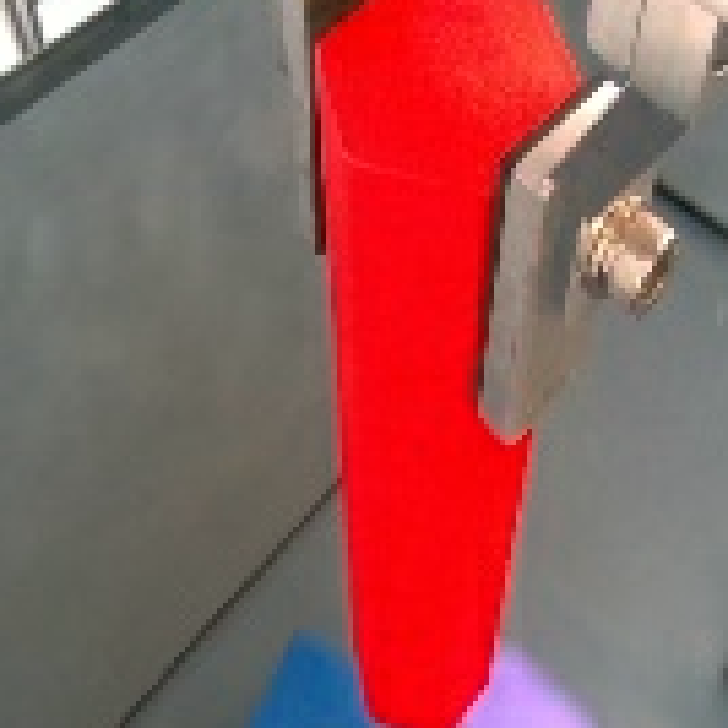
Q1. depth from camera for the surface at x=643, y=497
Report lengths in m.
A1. 0.486

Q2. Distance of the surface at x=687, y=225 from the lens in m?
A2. 0.604

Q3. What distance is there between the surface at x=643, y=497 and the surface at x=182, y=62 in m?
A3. 0.310

